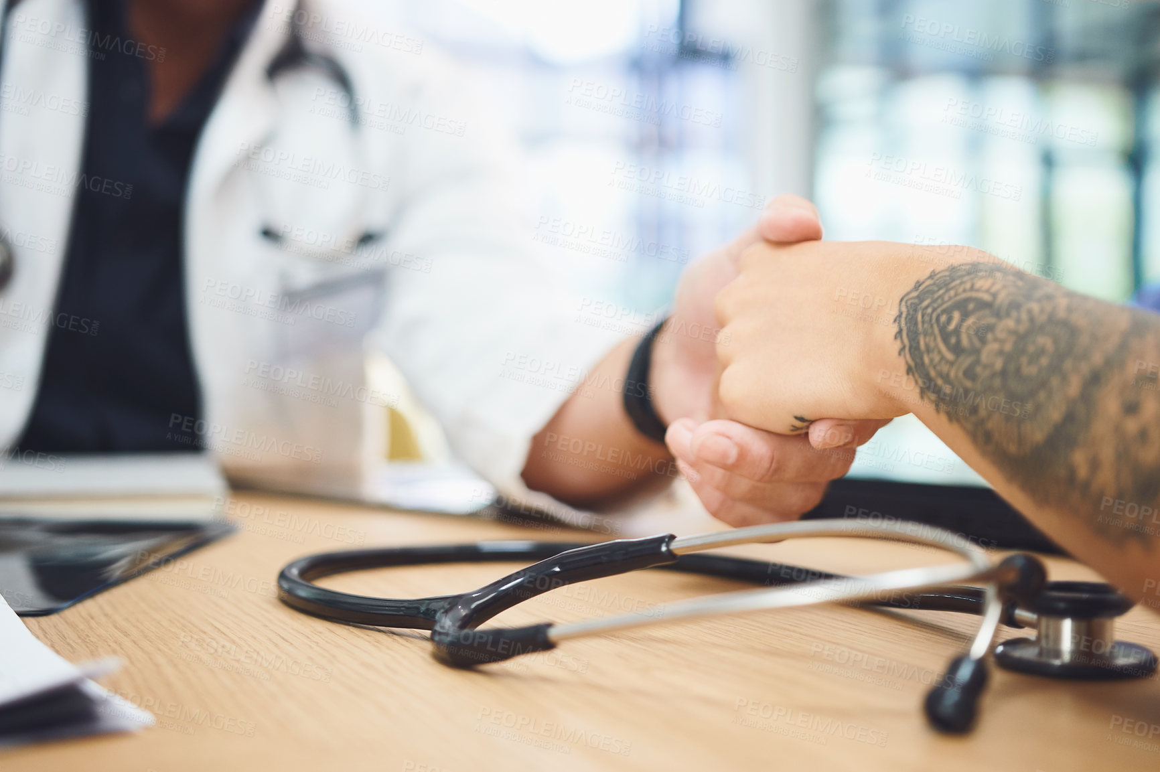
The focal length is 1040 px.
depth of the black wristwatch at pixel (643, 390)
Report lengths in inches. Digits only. 17.2
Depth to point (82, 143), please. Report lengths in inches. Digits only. 22.9
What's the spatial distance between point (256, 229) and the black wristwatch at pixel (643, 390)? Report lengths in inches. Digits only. 11.2
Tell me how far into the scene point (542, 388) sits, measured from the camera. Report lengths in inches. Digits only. 19.6
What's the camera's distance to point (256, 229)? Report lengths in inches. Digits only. 23.7
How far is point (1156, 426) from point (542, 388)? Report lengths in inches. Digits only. 12.4
